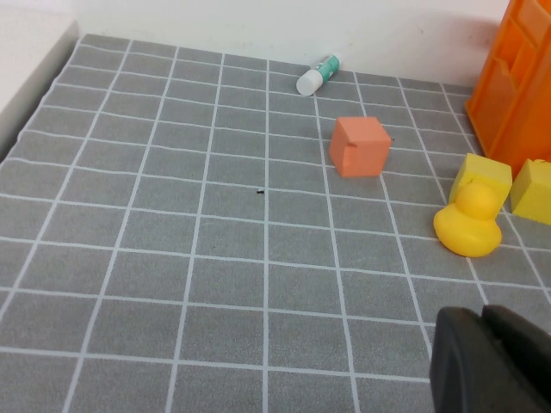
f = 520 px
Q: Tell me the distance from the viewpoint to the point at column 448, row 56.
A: Depth: 58.4 cm.
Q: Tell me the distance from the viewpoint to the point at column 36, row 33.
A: Depth: 54.0 cm.
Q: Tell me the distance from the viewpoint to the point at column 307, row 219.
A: Depth: 39.7 cm.
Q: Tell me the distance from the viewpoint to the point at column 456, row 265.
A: Depth: 38.1 cm.
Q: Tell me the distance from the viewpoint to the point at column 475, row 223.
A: Depth: 38.0 cm.
